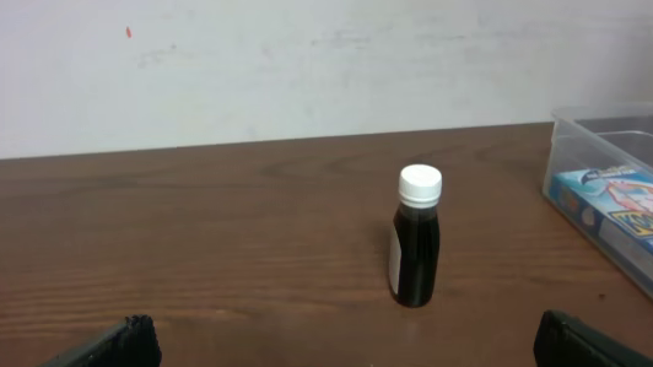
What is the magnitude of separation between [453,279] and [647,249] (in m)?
0.154

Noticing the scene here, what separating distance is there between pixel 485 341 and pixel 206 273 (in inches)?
9.48

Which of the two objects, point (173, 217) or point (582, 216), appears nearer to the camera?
point (582, 216)

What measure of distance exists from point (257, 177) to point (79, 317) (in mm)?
251

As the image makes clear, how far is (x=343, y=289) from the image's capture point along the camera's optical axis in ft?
1.110

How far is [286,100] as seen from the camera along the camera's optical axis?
1.924 ft

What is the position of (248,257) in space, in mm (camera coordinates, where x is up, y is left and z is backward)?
(-70, 74, -380)

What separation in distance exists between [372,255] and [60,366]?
1.051ft

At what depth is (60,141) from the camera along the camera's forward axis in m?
0.590

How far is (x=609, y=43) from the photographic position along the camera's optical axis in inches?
23.03

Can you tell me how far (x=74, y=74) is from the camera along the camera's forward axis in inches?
21.50

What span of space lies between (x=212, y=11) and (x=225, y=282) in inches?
14.11

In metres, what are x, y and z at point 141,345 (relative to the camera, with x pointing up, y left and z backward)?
(-0.036, 0.041, -0.089)

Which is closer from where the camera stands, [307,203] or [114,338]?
[114,338]

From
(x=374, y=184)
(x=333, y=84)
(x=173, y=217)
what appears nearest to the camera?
(x=173, y=217)

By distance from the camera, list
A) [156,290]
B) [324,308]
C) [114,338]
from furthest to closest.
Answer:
[156,290]
[324,308]
[114,338]

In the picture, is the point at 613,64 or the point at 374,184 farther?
the point at 613,64

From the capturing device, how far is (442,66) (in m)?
0.581

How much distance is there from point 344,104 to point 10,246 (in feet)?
1.429

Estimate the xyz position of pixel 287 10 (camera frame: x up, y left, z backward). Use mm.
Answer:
(227, 51, -528)

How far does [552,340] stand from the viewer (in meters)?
0.085

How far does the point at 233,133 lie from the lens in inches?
23.81

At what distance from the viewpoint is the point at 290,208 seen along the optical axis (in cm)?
45.1
